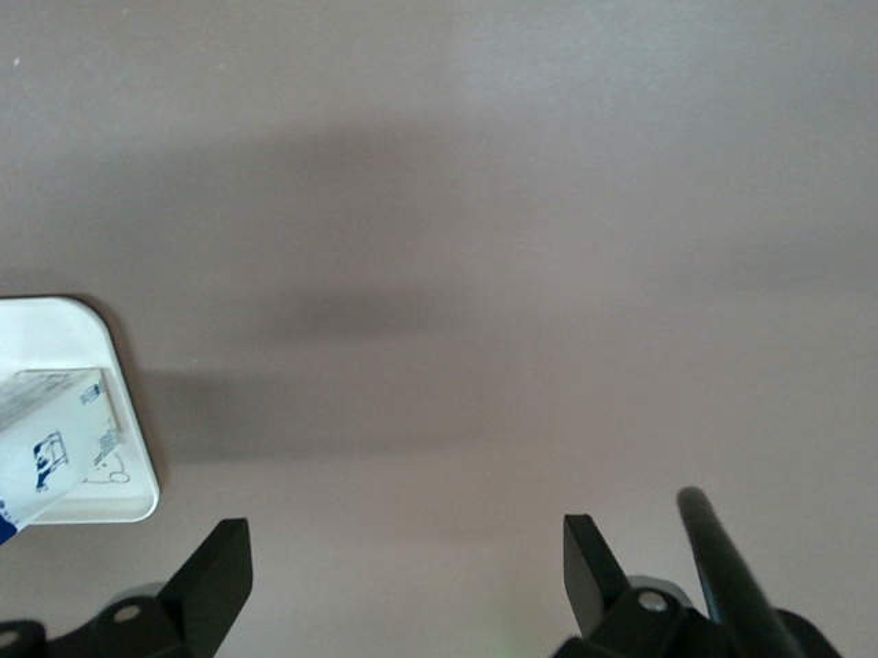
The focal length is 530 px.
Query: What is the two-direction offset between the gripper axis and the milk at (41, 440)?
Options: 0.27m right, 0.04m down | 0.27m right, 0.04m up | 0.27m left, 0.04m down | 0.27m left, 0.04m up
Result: 0.27m left, 0.04m down
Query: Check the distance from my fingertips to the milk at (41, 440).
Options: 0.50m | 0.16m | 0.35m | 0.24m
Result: 0.35m
